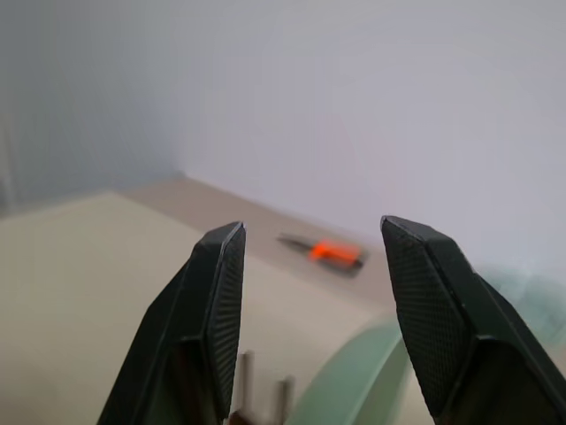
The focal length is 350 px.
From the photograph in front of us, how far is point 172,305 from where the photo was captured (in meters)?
0.06

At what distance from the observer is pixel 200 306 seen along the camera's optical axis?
0.205ft

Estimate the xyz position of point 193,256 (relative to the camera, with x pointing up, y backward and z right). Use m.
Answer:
(-0.009, -0.074, -0.018)

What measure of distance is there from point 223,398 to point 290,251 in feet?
1.71

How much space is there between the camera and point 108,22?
0.82 metres

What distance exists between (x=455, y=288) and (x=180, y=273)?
53 millimetres

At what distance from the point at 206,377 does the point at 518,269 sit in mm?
577

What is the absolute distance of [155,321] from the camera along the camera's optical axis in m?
0.06

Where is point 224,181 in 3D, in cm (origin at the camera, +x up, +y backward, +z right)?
(7.3, -81.7, -12.7)

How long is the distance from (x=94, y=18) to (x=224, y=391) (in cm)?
101.8

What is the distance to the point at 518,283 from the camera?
0.48 metres

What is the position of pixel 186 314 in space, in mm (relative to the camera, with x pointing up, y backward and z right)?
(-18, -62, -16)

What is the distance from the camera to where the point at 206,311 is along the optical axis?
0.203 feet

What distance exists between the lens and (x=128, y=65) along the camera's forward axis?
0.84 m

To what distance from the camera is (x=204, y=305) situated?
0.06 m

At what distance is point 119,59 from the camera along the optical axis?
2.766 feet
